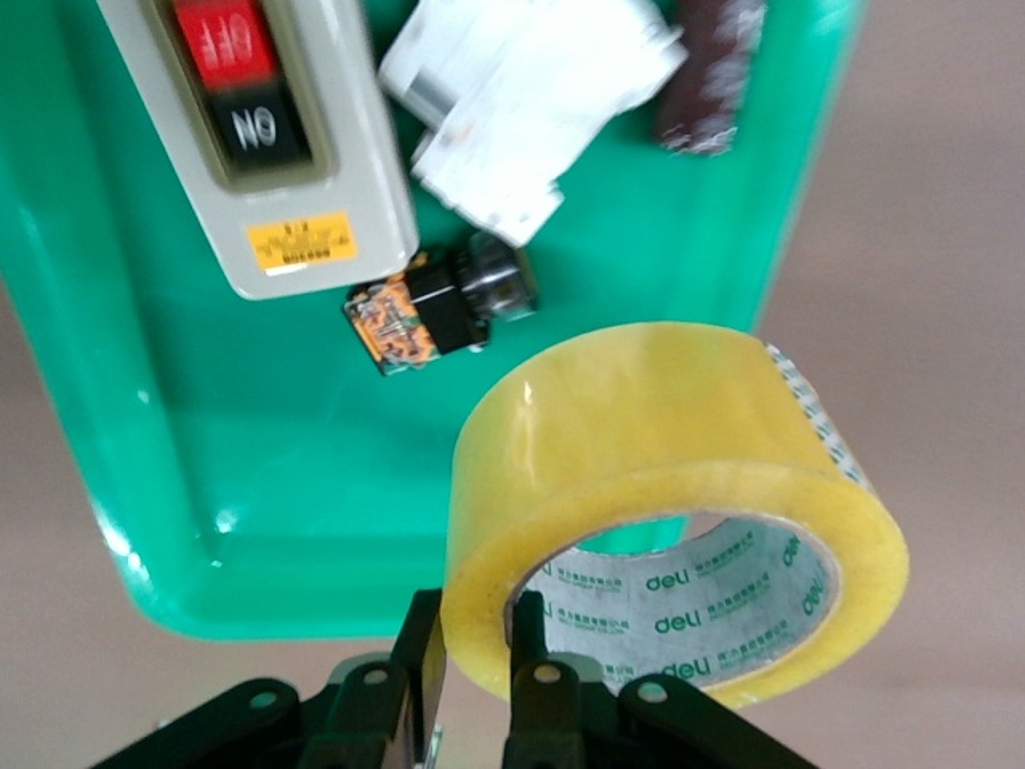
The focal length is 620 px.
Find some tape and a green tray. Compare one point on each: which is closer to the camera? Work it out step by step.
Tape: pixel (628, 425), depth ≈ 12.0 cm
Green tray: pixel (265, 476), depth ≈ 29.6 cm
Compare the depths: 12.0 < 29.6
Closer to the camera: tape
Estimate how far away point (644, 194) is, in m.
0.233
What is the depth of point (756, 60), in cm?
19.6
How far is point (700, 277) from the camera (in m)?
0.245
